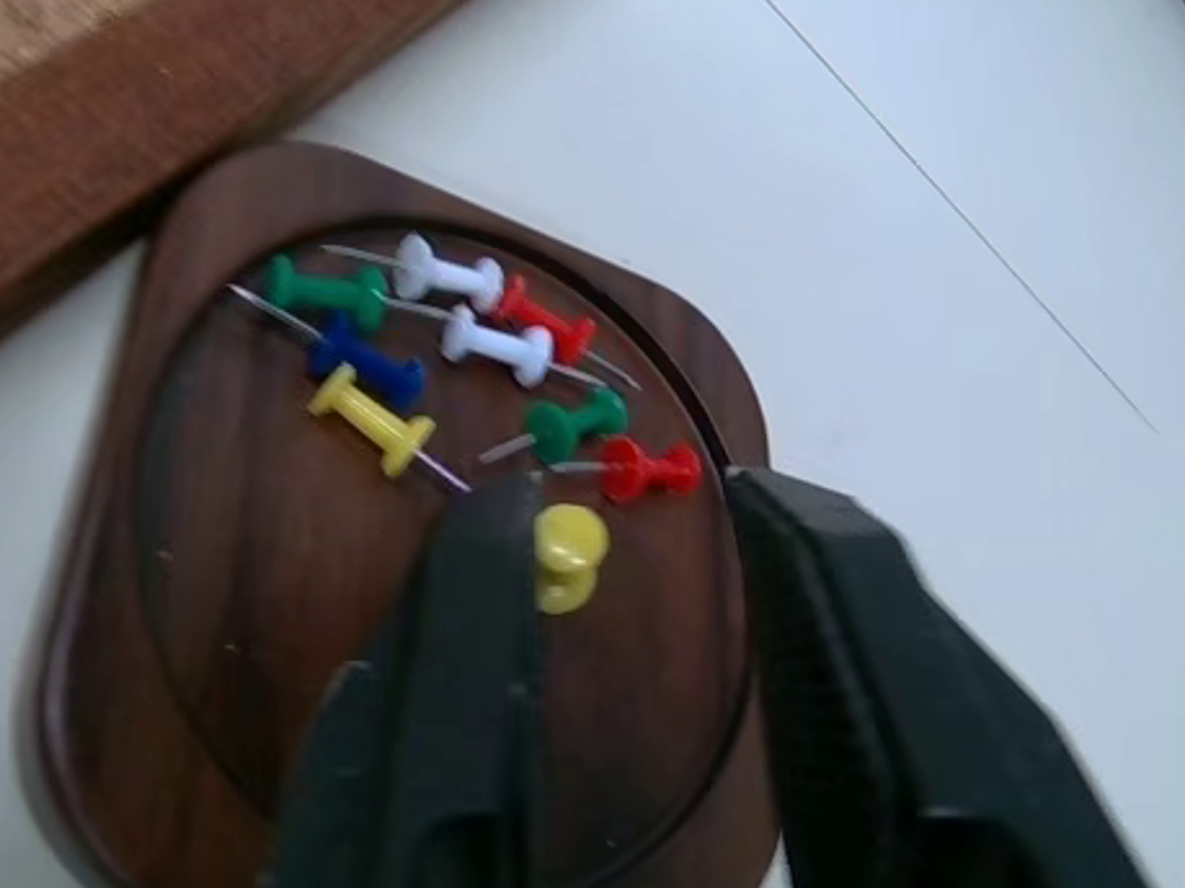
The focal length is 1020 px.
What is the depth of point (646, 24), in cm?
20.2
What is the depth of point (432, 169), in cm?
15.7
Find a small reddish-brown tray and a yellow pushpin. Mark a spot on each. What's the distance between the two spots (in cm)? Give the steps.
Small reddish-brown tray: at (249, 656), depth ≈ 10.5 cm
Yellow pushpin: at (571, 551), depth ≈ 12.8 cm
Gap across the image ≈ 3.6 cm
Depth gap = 12.8 − 10.5 = 2.3 cm
Distance = √(gap across the image² + depth gap²) = √(3.6² + 2.3²) = 4.3 cm
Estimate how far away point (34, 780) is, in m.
0.10
